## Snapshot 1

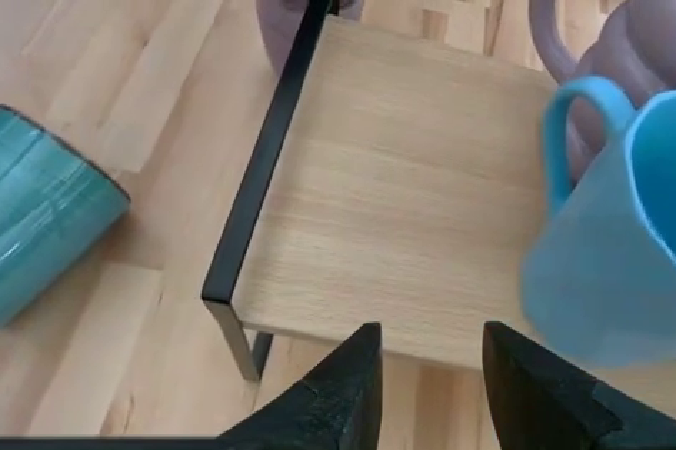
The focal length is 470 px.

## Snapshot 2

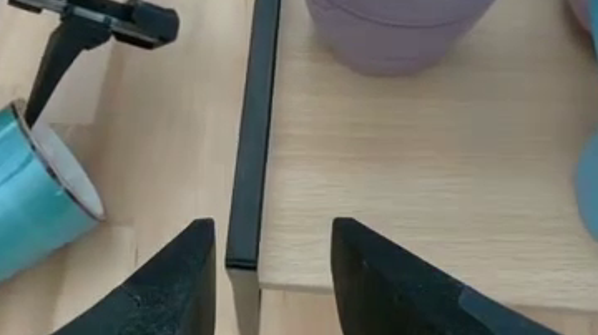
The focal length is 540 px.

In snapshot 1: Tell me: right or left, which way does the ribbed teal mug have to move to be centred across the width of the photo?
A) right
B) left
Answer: A) right
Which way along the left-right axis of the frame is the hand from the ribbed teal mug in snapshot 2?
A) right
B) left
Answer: A) right
